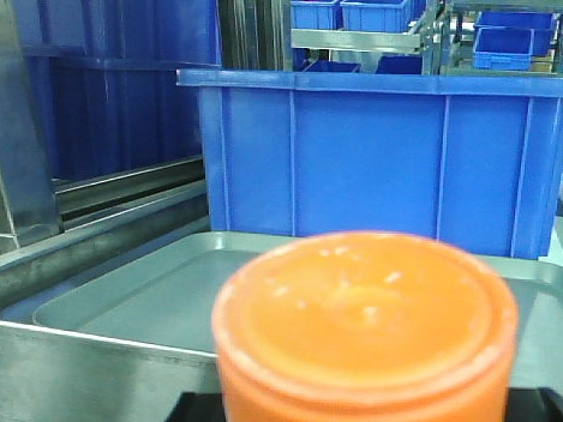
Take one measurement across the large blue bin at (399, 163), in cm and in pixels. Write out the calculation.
Actual span ≈ 32.5 cm
Edges: (206, 159), (561, 168)
Span in pixels = sqrt((561 - 206)^2 + (168 - 159)^2) = 355 px
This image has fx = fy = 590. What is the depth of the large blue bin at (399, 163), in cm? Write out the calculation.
Distance = focal length * actual span / span in pixels = 590 * 32.5 / 355 = 54.0 cm
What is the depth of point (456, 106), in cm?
50.5
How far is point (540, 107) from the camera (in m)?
0.491
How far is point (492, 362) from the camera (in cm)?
8.2
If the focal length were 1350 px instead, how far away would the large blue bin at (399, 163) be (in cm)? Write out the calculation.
Distance = focal length * actual span / span in pixels = 1350 * 32.5 / 355 = 123.6 cm
